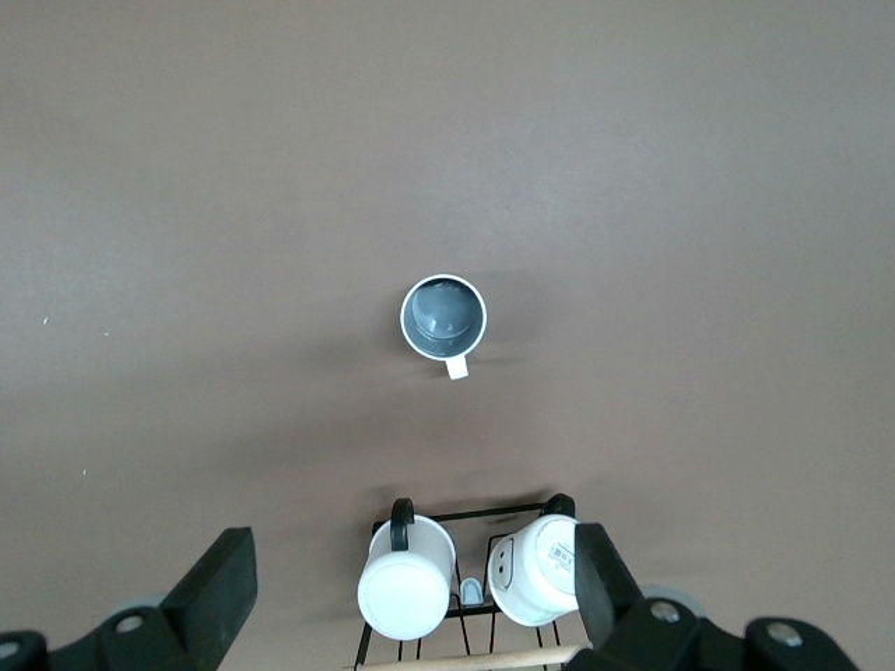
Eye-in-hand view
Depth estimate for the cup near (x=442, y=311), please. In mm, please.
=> 609 mm.
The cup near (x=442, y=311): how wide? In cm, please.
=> 9.4 cm.
